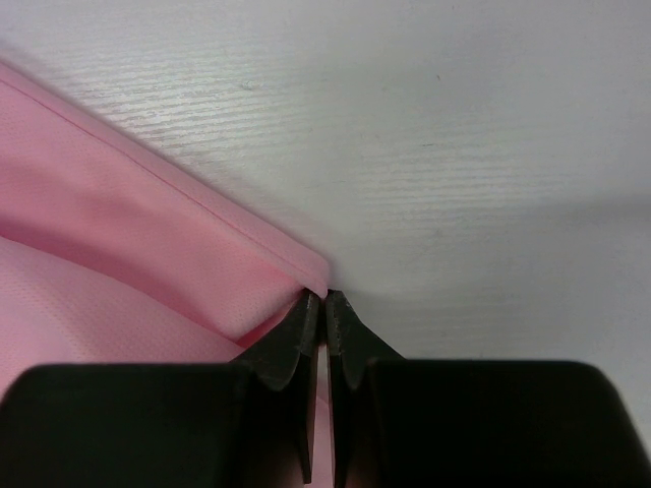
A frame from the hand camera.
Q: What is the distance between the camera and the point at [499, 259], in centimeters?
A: Estimated at 15.0 centimeters.
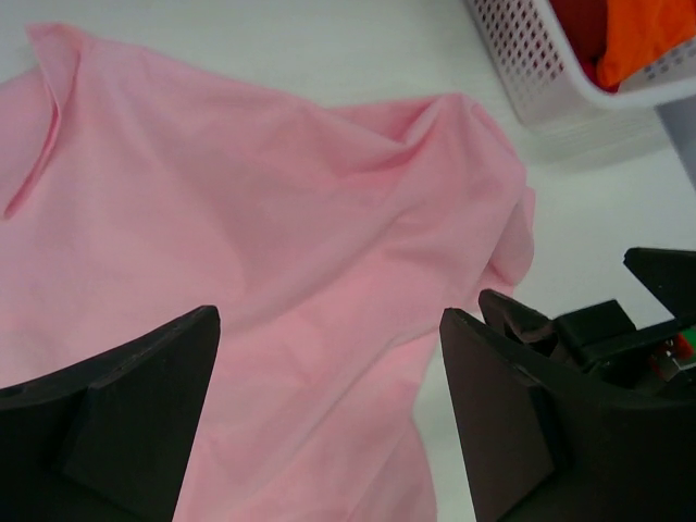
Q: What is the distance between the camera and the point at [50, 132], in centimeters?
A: Estimated at 31.1 centimeters.
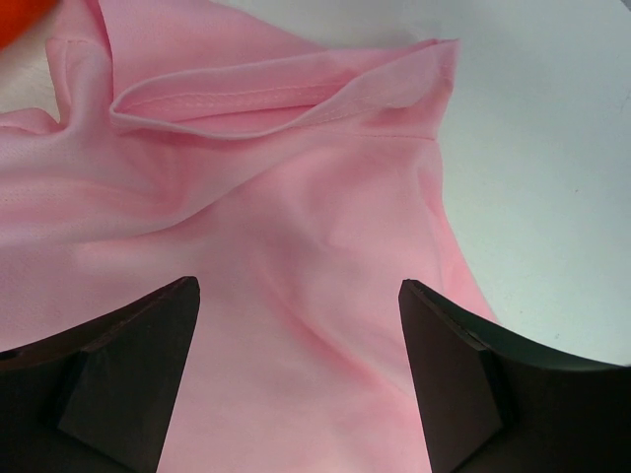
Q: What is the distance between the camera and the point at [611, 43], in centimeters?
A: Estimated at 24.4 centimeters.
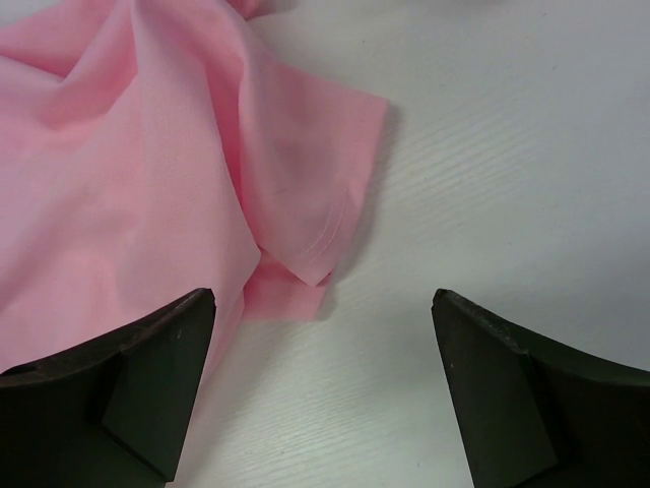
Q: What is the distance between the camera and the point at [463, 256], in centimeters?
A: Estimated at 21.0 centimeters.
